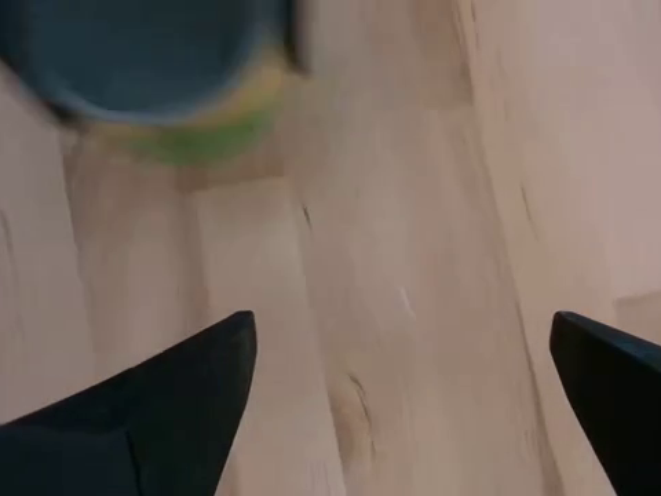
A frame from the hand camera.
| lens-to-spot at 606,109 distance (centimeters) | 20.8 |
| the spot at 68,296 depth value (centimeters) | 19.3 |
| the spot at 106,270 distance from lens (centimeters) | 19.4 |
